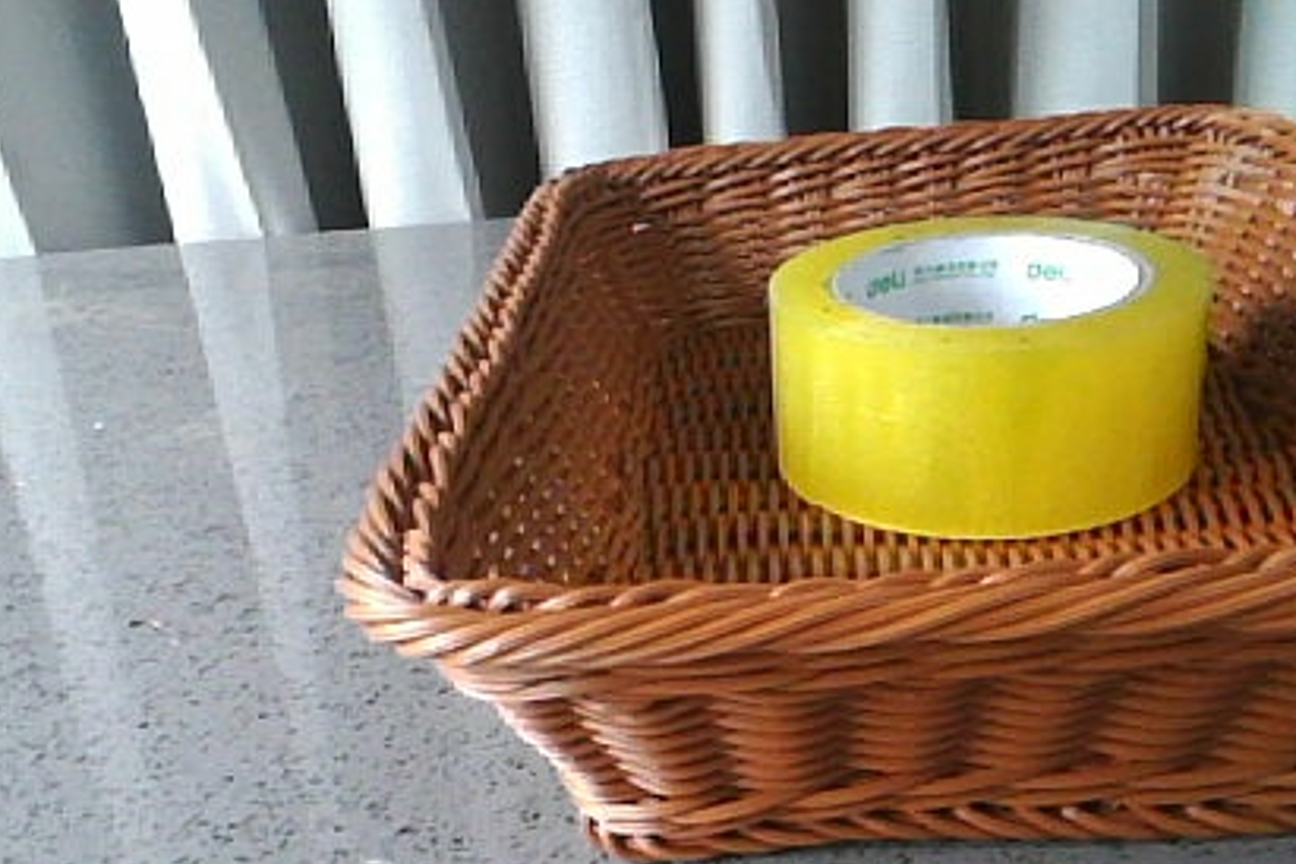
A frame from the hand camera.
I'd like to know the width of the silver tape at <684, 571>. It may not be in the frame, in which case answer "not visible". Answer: not visible
Point to the tape, then give the depth in cm. It may not be in the frame, in which case answer "not visible". Answer: <991, 373>, 35.6cm
